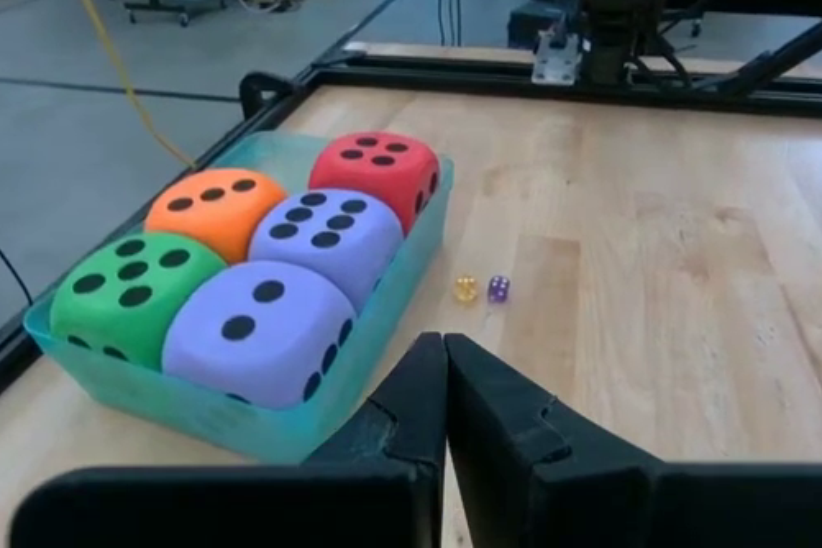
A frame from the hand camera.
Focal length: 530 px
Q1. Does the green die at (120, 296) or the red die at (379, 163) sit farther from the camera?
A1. The red die.

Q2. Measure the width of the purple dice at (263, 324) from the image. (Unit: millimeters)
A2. Around 83 millimeters.

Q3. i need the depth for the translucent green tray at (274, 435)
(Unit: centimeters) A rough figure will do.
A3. Around 26 centimeters.

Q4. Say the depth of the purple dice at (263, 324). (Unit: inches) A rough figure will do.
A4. Around 10 inches.

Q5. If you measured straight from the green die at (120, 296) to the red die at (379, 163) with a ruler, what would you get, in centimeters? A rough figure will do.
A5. Around 19 centimeters.

